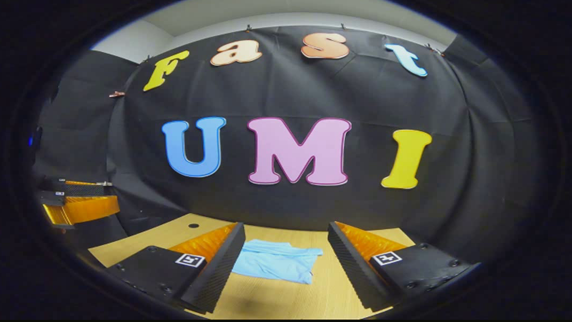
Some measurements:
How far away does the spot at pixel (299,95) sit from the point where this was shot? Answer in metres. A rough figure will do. Roughly 0.53 metres from the viewpoint.
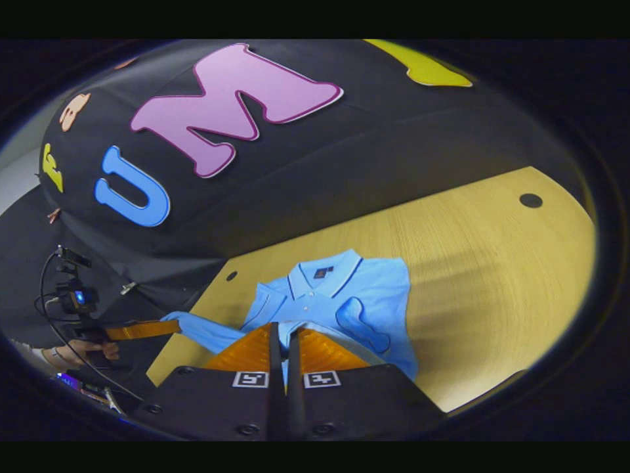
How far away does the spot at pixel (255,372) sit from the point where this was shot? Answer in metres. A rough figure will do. Roughly 0.06 metres from the viewpoint.
